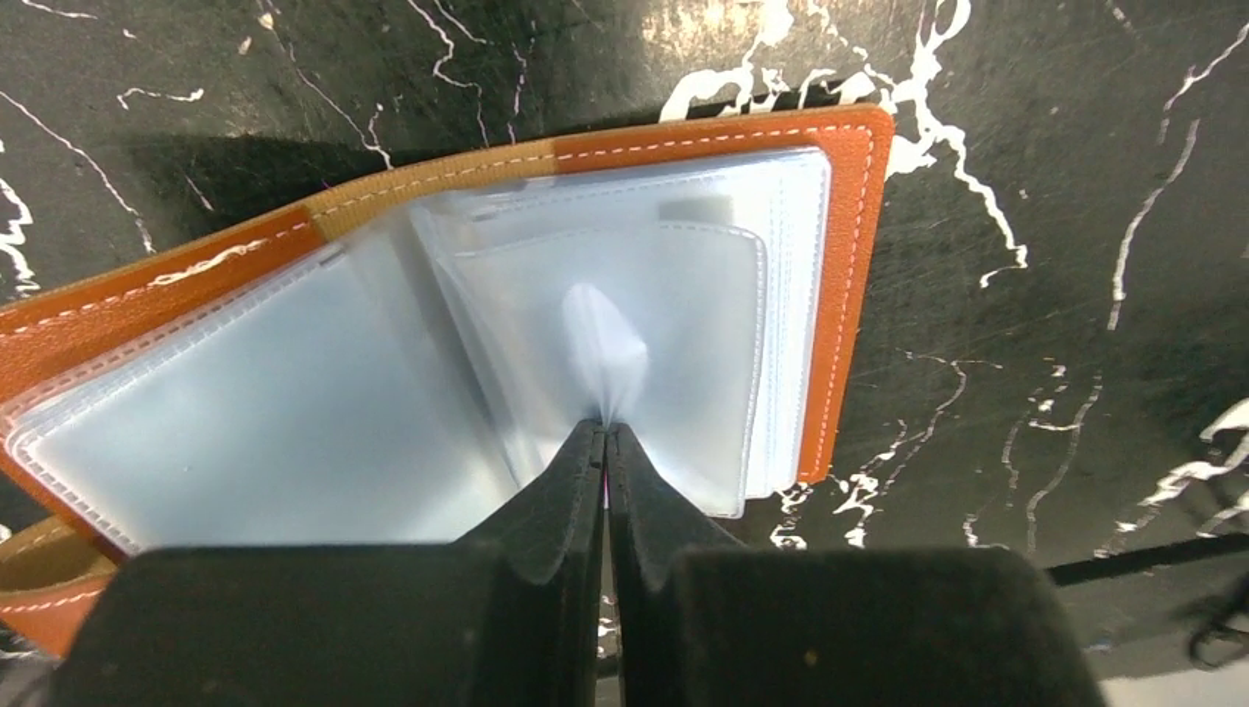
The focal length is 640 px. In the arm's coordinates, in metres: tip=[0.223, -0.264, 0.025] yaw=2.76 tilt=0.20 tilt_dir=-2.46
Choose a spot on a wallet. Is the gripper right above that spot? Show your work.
Wallet: at (314, 383)
Where the gripper would land: (599, 407)
Offset right in the picture: about -0.051 m
Offset up in the picture: about 0.036 m
Picture right, in the arm's axes = (cos(yaw), sin(yaw)) = (cos(2.76), sin(2.76)) = (-0.928, 0.372)
Picture up, in the arm's axes = (-sin(yaw), cos(yaw)) = (-0.372, -0.928)
Move = offset right * picture right + offset up * picture up = -0.051 * (-0.928, 0.372) + 0.036 * (-0.372, -0.928) = (0.034, -0.052) m
Goal = tip + move = (0.223, -0.264) + (0.034, -0.052) = (0.257, -0.316) m
Distance to move = sqrt(0.034^2 + (-0.052)^2) = 0.062 m
Lined up (within 0.02 m)? 0.062 >= 0.02, so no
